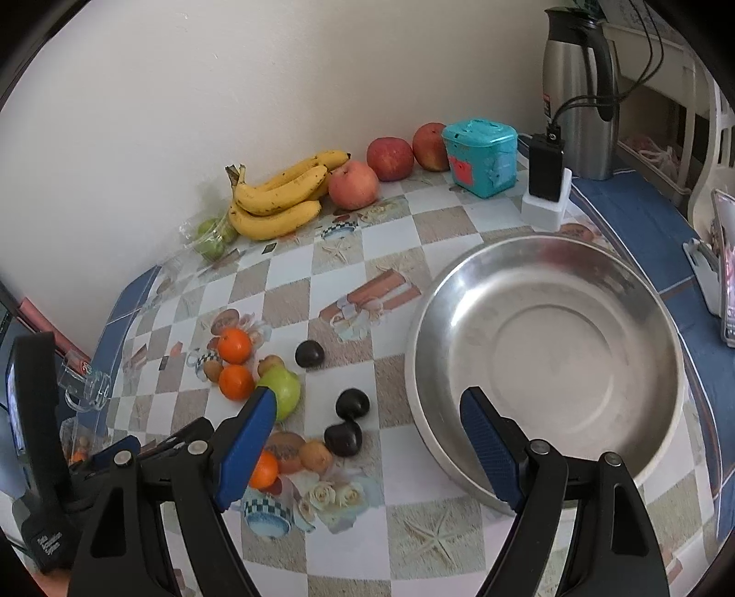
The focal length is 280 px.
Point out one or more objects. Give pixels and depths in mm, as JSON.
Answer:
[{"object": "table", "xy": [359, 257], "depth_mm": 319}, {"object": "steel bowl", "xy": [547, 257], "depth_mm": 219}]

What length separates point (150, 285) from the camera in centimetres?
52.7

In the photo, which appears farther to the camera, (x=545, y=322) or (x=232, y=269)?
(x=232, y=269)

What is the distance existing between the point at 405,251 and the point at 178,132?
494 mm

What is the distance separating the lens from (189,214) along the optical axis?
1.650 feet

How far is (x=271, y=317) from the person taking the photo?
0.31 meters

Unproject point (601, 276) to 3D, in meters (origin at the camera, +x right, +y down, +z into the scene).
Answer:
(0.215, -0.036, 0.189)

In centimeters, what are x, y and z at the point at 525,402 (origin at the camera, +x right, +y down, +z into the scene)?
(11.8, 6.4, 17.8)

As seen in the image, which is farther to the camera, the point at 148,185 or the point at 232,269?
the point at 148,185

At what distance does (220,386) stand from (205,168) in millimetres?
440

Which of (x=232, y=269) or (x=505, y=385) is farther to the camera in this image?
(x=232, y=269)

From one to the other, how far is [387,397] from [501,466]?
15.1 cm

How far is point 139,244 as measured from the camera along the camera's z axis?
0.54 meters

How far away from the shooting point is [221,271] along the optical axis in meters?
0.41

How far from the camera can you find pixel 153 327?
400mm

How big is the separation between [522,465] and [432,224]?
29.3 cm

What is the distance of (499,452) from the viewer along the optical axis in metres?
0.07

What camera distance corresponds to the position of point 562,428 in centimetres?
15.6
